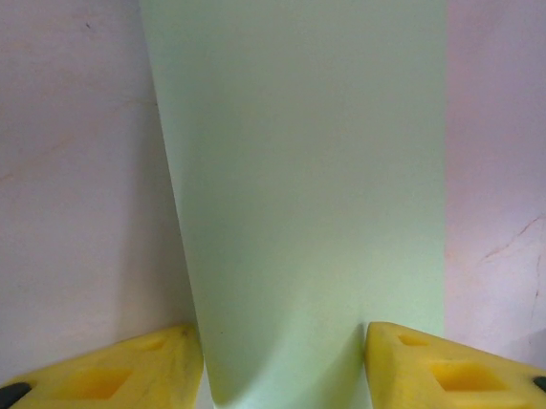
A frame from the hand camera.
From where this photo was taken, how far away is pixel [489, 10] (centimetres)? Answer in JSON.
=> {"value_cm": 11.8}
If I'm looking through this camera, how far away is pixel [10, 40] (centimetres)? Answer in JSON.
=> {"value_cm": 6.7}
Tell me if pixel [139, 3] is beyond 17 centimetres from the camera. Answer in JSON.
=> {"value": false}
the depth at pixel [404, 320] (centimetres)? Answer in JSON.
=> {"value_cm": 12.3}
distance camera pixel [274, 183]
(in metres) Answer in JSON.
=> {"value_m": 0.087}
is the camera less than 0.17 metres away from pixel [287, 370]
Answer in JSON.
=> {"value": true}
